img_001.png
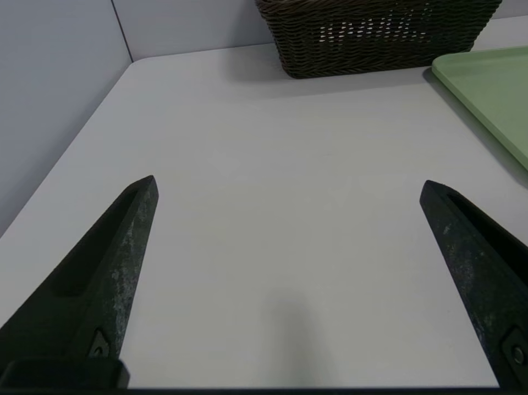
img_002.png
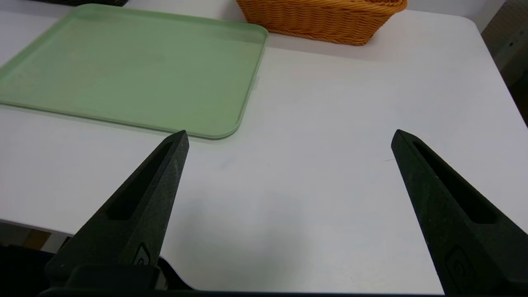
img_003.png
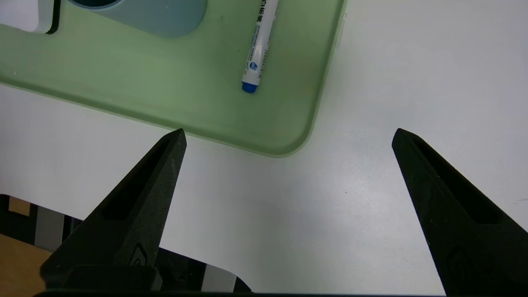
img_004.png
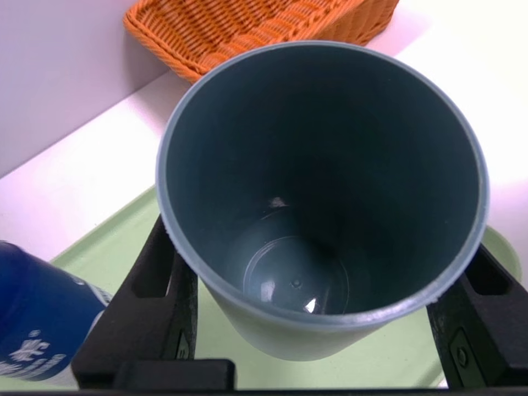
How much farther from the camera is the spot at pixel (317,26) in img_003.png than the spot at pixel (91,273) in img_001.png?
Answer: 0.164 m
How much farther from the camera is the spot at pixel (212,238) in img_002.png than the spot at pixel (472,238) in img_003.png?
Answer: 0.208 m
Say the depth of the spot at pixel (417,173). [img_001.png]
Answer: approximately 0.292 m
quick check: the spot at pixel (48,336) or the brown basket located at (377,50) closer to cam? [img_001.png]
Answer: the spot at pixel (48,336)
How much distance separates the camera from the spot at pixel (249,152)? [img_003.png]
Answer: approximately 0.276 m
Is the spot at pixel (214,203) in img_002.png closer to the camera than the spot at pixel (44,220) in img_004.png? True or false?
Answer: true
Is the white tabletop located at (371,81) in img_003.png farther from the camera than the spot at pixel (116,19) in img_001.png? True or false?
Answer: false
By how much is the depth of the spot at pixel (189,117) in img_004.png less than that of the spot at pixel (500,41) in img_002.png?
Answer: 0.736 m
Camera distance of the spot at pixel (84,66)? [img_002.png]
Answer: approximately 0.425 m
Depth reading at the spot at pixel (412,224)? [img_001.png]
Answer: approximately 0.250 m
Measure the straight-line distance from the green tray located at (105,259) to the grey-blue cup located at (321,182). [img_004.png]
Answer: approximately 0.248 m
